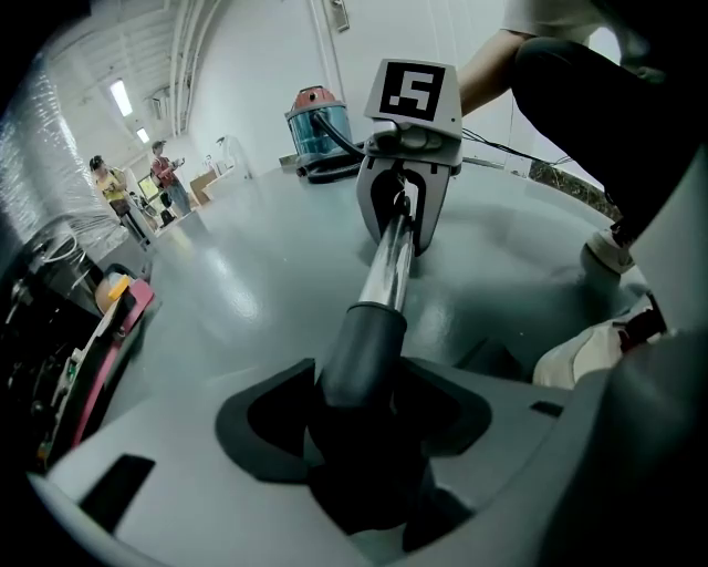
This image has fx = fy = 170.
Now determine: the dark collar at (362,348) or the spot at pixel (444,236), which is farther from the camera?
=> the spot at pixel (444,236)
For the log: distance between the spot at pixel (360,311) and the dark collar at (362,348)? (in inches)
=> approx. 0.9 in
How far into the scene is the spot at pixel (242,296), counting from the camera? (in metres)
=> approx. 0.230 m
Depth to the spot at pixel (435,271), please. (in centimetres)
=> approx. 20.6 cm
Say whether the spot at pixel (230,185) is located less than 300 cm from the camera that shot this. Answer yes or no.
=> yes
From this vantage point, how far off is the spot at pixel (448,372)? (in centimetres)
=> approx. 6.2 cm
